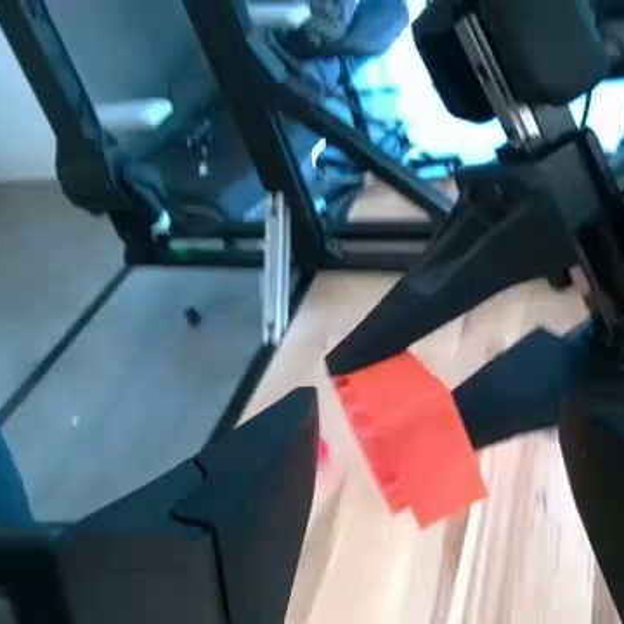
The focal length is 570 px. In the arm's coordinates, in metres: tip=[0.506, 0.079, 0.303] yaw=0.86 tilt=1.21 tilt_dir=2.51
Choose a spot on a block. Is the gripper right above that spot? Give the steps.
Block: pixel (411, 439)
Where the gripper would land: (472, 510)
Error right in the image ≈ -0.011 m
Error up in the image ≈ 0.009 m
Image right, in the arm's axes = (cos(yaw), sin(yaw)) = (cos(0.86), sin(0.86)) = (0.652, 0.758)
Image up, in the arm's axes = (-sin(yaw), cos(yaw)) = (-0.758, 0.652)
Move = error right · image right + error up · image up = -0.011 · (0.652, 0.758) + 0.009 · (-0.758, 0.652) = (-0.014, -0.002) m
Goal = tip + move = (0.506, 0.079) + (-0.014, -0.002) = (0.492, 0.077) m
Length of the move = √((-0.014)² + (-0.002)²) = 0.014 m
Lined up (within 0.02 m)? 0.014 < 0.02, so yes
